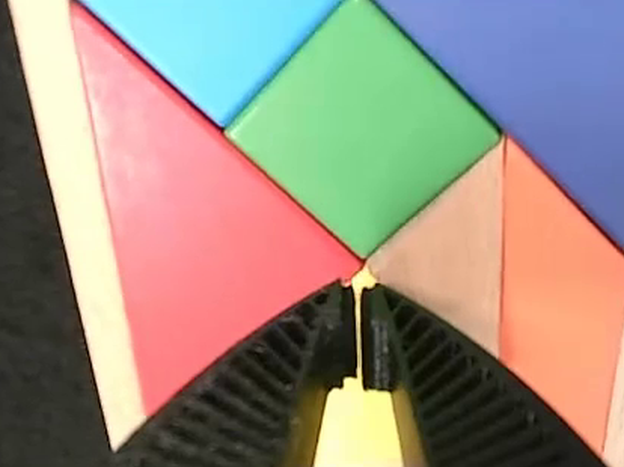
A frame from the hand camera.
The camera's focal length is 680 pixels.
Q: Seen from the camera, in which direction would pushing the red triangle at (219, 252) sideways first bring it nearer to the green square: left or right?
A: Right
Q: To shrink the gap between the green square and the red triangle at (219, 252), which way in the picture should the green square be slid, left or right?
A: Left
